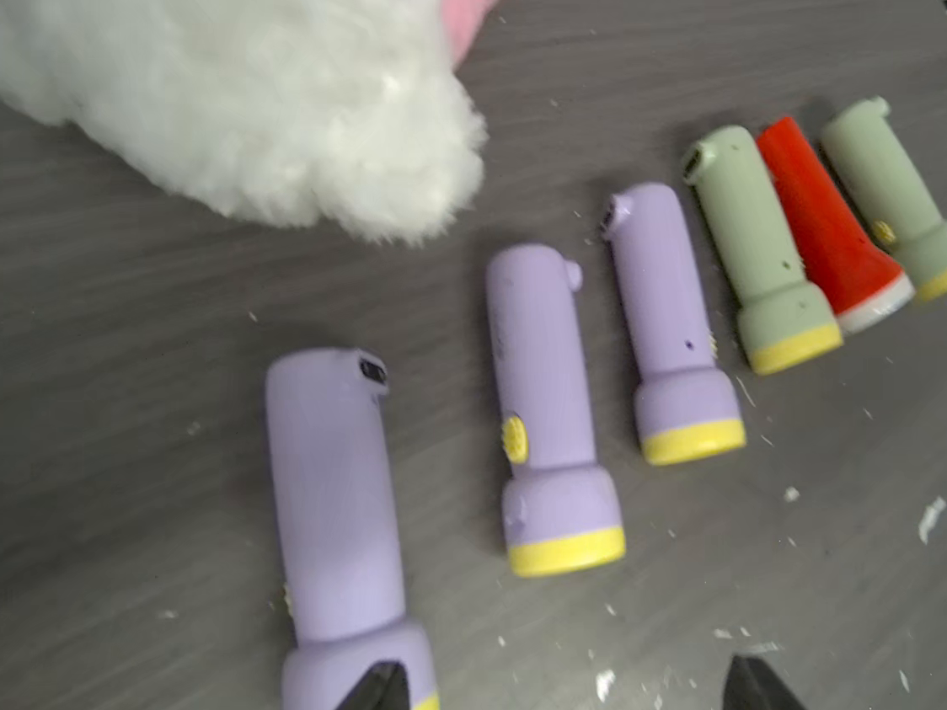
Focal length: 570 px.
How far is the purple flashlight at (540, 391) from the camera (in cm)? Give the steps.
Real size ≈ 11.8 cm
Edge pixels: (517, 246), (570, 570)
Size in pixels = √((570 − 517)² + (570 − 246)²) = 328 px
Depth = focal length × real size ÷ size in pixels = 570 × 11.8 ÷ 328 = 20.5 cm
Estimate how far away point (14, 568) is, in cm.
17.0
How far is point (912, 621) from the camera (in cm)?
31.9
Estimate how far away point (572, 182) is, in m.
0.287
